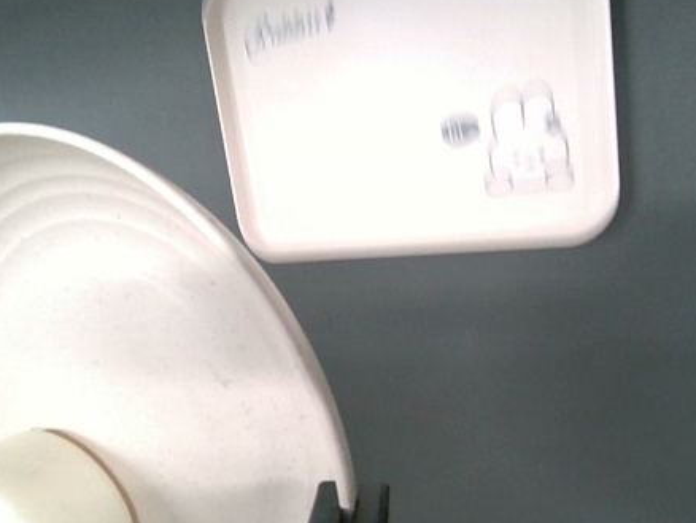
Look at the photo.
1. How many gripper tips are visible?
Two dark gripper tips are visible at the bottom edge.
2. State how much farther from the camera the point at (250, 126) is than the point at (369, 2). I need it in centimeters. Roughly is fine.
7 cm
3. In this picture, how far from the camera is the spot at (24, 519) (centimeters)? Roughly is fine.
17 cm
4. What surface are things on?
A plain dark grey surface
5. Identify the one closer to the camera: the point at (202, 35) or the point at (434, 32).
the point at (434, 32)
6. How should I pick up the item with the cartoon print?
Grip it by its raised rim and keep it level as you lift.
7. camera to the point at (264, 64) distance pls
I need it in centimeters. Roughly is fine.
49 cm
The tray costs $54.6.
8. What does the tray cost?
$54.6
